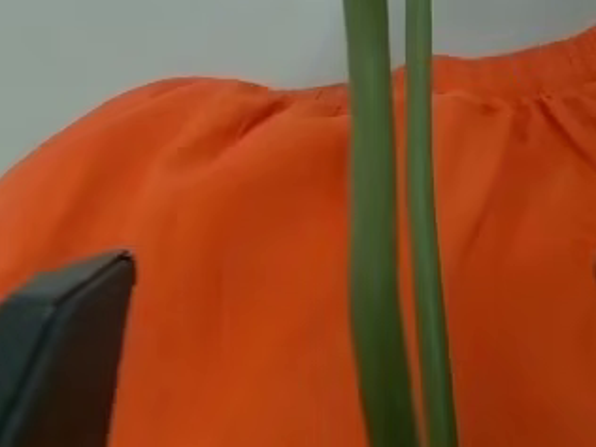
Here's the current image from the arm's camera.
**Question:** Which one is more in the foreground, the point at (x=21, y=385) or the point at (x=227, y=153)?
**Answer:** the point at (x=21, y=385)

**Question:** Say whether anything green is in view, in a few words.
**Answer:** Yes, two long green strips.

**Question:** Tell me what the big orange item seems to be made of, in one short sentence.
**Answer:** It seems to be made of a soft, thin fabric.

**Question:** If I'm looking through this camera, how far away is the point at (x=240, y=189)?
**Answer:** about 21.9 cm

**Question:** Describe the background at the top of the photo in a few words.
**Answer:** A plain, pale grey surface.

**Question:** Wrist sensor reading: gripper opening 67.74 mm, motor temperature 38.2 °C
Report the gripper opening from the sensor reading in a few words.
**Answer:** 67.74 mm

